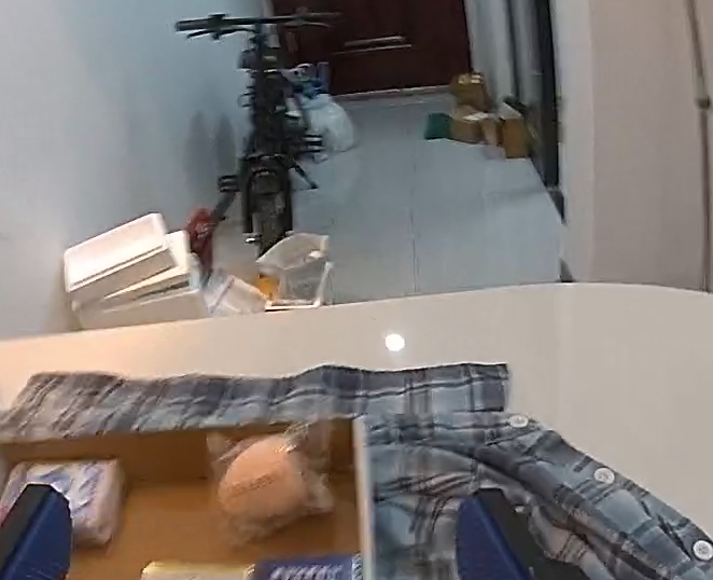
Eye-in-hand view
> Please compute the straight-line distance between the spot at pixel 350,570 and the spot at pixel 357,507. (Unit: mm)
61 mm
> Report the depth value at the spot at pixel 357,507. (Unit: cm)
35.3 cm
